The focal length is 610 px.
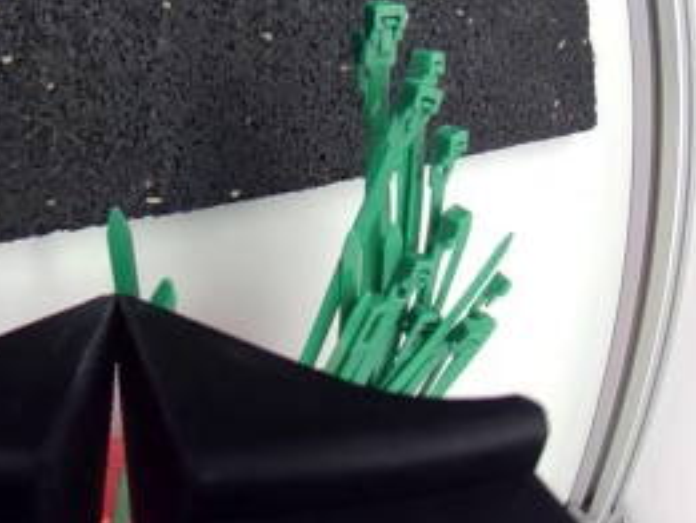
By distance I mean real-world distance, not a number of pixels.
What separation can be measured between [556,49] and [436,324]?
7.55 inches

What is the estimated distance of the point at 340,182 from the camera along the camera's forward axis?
233mm

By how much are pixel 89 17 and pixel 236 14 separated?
0.161 feet

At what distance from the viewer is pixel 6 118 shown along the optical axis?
150 millimetres

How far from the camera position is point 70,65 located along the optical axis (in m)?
0.16

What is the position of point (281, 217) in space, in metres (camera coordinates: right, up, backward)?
(-0.025, 0.016, -0.223)

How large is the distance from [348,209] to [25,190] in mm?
124

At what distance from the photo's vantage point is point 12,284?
17.3 centimetres

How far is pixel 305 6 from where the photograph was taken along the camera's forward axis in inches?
7.76

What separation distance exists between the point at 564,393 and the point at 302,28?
319 mm

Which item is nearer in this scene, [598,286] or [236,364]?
[236,364]

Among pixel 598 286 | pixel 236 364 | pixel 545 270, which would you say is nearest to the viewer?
pixel 236 364

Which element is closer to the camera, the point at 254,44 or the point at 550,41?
the point at 254,44

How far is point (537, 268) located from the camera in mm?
337

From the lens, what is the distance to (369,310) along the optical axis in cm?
14.5

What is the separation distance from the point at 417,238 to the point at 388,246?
11mm

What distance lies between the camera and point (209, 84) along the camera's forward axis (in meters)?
0.18

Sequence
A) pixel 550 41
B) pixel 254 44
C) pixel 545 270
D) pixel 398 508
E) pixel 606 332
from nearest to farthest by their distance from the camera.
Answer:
pixel 398 508
pixel 254 44
pixel 550 41
pixel 545 270
pixel 606 332

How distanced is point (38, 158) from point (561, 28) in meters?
0.26

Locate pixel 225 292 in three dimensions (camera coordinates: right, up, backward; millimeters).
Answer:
(-44, -11, -220)

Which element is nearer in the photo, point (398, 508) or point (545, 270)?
point (398, 508)

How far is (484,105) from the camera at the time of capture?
26.1 cm

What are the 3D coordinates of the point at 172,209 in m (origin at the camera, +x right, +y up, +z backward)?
(-0.056, 0.017, -0.188)
